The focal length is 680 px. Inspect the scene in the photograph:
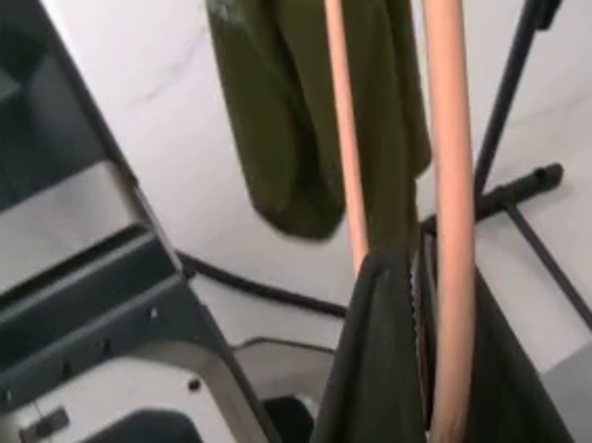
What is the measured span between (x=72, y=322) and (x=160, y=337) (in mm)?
53

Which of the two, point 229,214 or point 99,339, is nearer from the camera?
point 99,339

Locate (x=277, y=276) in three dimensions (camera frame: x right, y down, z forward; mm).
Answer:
(-31, 97, 1190)

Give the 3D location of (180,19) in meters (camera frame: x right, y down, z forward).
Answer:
(-0.236, -0.421, 1.477)

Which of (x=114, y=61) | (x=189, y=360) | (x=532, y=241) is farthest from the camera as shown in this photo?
(x=114, y=61)

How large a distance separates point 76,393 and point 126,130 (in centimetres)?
101.4

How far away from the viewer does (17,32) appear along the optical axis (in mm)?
482

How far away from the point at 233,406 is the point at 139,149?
1.013m

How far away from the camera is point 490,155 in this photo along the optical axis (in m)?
1.041

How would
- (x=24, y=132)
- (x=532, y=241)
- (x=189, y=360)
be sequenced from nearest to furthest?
(x=189, y=360) → (x=24, y=132) → (x=532, y=241)

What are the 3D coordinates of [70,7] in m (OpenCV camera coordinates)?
(-0.465, -0.444, 1.486)

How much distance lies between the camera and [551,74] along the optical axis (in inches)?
54.48

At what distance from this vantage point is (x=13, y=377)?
0.401 m

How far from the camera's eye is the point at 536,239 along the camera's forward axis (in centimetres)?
118.7

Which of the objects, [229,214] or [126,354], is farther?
[229,214]

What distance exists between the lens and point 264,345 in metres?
0.875

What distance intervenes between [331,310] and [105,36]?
75.3 cm

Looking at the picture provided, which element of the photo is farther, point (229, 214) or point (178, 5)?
point (178, 5)

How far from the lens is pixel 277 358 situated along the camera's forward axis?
0.863 meters

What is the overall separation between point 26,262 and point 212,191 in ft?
2.868

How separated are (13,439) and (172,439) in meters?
0.084

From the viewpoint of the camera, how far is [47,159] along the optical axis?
0.435 m

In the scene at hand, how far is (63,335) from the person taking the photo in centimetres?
40.7
